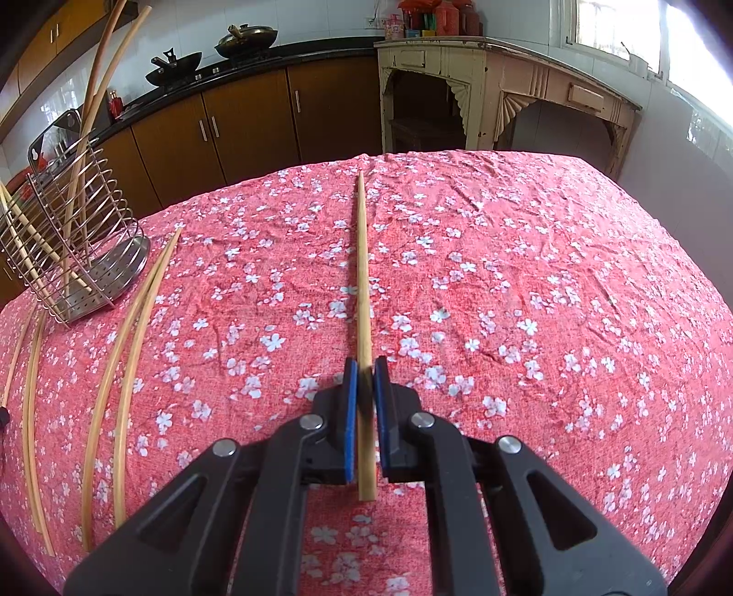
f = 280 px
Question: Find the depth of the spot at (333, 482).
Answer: 6.3 centimetres

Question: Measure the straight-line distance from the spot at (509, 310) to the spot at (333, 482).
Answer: 13.1 centimetres

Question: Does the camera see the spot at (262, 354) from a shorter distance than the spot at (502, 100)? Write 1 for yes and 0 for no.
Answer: 1

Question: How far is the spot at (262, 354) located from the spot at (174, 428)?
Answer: 6.4 centimetres

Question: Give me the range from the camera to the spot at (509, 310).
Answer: 14.7 centimetres

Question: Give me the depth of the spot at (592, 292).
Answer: 15.2 centimetres

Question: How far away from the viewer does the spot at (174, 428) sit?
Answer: 10.7 centimetres

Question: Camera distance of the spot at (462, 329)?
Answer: 14.0 centimetres

